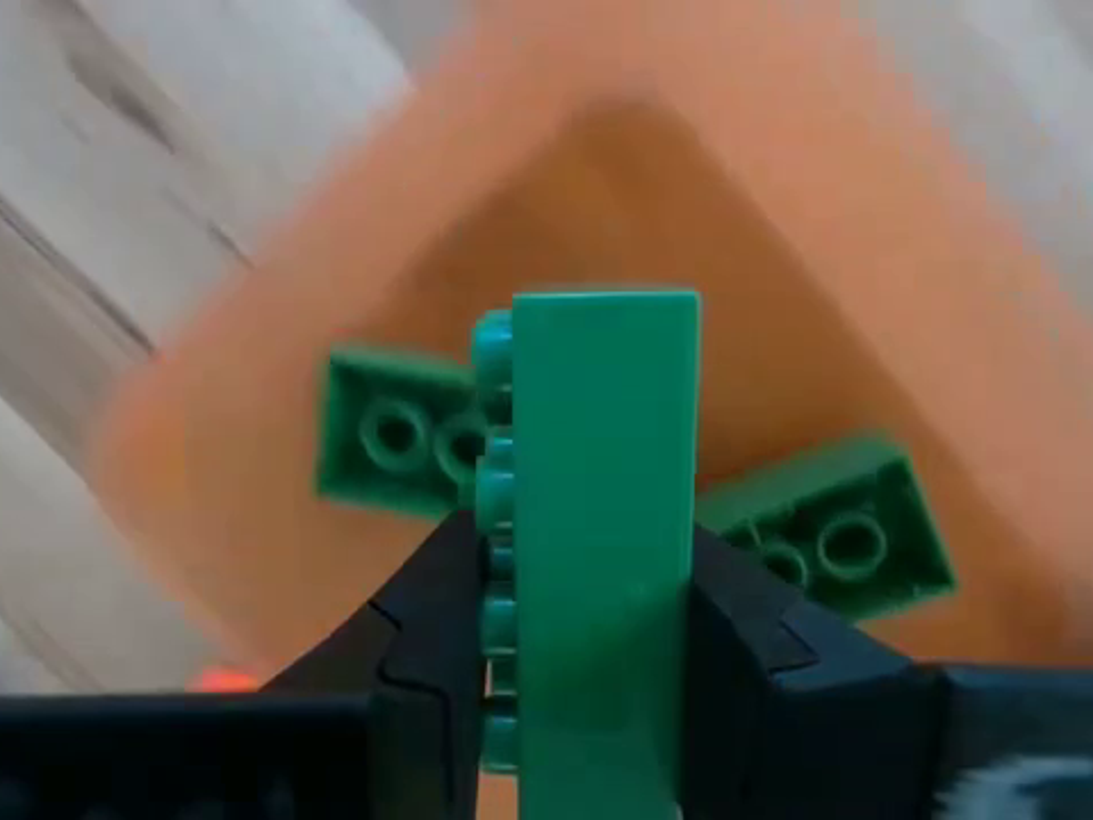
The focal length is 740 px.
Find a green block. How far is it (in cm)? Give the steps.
Pixel: (401, 436)
Edges: (392, 509), (412, 356)
Size in pixels = √((412 − 392)² + (509 − 356)²) = 154 px
True size ≈ 3.3 cm
Depth = focal length × true size ÷ size in pixels = 740 × 3.3 ÷ 154 = 15.9 cm
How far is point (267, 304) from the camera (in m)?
0.174
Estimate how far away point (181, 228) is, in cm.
17.3
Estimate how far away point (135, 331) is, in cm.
18.0
